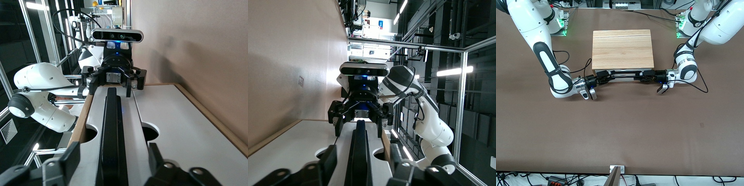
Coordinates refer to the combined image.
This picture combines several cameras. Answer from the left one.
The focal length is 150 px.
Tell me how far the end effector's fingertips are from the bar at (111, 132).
approximately 2.0 centimetres
